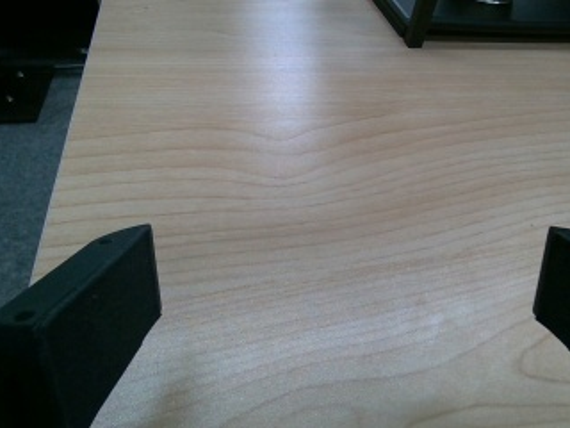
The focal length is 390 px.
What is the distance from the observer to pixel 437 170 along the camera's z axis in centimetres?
17.1

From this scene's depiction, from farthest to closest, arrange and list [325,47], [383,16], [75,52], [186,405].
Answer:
[75,52] > [383,16] > [325,47] > [186,405]

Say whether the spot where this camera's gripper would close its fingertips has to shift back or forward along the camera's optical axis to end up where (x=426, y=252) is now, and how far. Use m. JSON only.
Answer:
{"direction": "forward", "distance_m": 0.030}

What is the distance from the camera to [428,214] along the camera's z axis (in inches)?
6.04

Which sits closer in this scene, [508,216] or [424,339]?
[424,339]

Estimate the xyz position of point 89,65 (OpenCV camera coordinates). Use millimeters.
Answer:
(-102, -78, 208)

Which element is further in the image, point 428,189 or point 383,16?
point 383,16

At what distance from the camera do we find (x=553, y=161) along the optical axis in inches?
7.13

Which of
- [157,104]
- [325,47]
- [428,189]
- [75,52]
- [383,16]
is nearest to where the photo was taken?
[428,189]

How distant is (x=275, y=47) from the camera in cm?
23.5

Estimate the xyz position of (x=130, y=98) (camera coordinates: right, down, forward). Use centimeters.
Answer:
(-7.5, -5.6, 19.2)

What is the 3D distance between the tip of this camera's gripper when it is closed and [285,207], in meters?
0.045

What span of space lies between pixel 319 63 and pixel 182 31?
0.288 feet

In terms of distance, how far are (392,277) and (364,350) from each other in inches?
1.15

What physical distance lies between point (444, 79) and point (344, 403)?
0.639 ft

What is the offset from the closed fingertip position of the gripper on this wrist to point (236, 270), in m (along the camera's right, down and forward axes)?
(-0.034, 0.013, 0.021)

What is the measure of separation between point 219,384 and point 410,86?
0.185m

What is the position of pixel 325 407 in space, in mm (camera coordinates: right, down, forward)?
(11, 53, 106)

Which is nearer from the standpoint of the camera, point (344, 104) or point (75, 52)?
point (344, 104)

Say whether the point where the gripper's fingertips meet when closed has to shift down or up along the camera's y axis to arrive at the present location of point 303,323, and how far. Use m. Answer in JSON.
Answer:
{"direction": "down", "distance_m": 0.028}

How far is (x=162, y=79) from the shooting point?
0.204 metres

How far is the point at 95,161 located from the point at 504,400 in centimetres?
17.0

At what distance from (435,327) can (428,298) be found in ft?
0.034

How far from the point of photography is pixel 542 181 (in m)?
0.171

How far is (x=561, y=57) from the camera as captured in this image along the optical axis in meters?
0.257

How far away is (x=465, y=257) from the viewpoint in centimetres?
14.1

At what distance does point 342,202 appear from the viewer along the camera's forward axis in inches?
6.11
